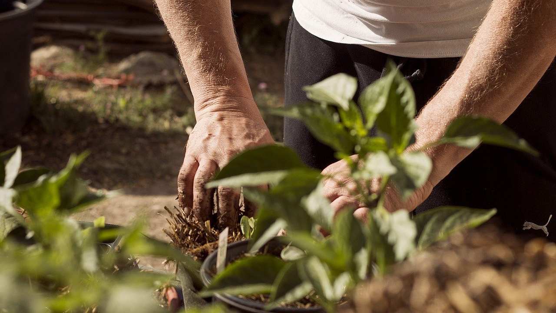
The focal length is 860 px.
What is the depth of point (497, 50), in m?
1.581
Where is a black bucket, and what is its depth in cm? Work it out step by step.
Pixel: (240, 301)
Edge pixels: (206, 258), (323, 312)
Apparent span = sqrt((323 - 206)^2 + (312 - 258)^2) = 129 px
True span: about 16.8 cm
Depth = focal length * true span / apparent span = 860 * 16.8 / 129 = 112.0 cm
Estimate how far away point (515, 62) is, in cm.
158.2
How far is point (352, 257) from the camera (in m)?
0.975
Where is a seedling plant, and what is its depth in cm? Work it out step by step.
Pixel: (315, 211)
Edge pixels: (206, 295), (479, 117)
Apparent span = sqrt((479 - 206)^2 + (295 - 117)^2) = 326 px
True span: about 38.4 cm
Depth = focal length * true span / apparent span = 860 * 38.4 / 326 = 101.3 cm
